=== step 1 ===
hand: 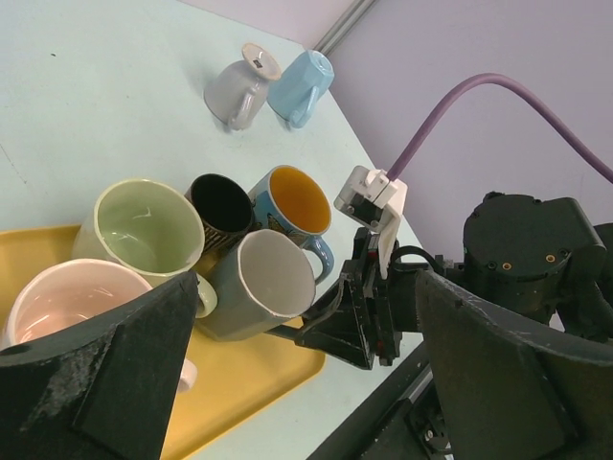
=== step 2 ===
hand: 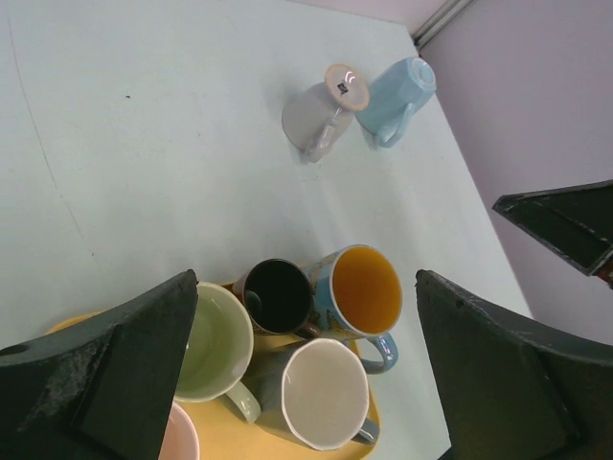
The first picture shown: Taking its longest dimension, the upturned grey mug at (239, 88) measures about 12cm.
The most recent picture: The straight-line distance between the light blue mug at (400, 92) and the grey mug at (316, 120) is 15cm.
